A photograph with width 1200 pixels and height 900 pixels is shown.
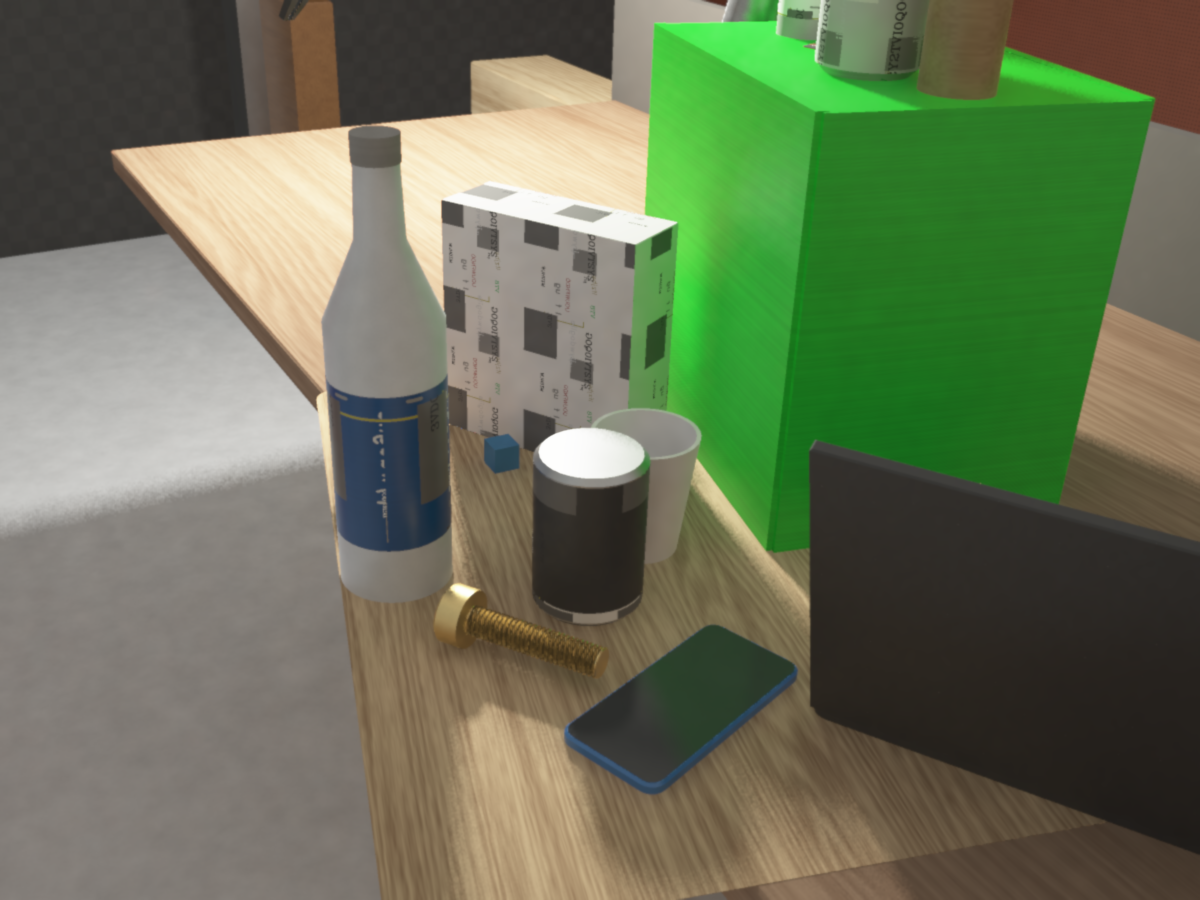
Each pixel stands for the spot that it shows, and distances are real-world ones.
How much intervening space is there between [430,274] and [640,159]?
0.555 m

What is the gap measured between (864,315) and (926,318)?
47mm

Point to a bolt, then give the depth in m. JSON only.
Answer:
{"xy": [477, 622], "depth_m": 0.772}

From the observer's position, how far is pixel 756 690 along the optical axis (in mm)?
748

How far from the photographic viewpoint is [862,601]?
649 millimetres

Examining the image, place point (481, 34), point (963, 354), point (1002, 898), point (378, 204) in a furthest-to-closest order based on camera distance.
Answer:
point (481, 34)
point (963, 354)
point (378, 204)
point (1002, 898)

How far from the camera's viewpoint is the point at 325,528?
7.959 feet

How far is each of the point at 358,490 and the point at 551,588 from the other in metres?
0.137

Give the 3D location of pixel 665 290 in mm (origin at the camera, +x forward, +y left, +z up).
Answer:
(949, -49, 120)

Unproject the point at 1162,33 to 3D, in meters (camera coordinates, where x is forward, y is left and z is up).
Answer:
(3.046, -1.364, 1.010)

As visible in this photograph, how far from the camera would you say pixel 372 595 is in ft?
2.716

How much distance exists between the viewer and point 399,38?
404.9cm

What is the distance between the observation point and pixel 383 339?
74.1cm

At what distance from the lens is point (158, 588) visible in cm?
223.2

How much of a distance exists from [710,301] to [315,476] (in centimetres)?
179.0

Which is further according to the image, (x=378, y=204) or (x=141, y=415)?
(x=141, y=415)

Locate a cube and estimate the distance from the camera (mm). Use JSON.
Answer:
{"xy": [501, 453], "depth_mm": 980}

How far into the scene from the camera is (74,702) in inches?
76.97
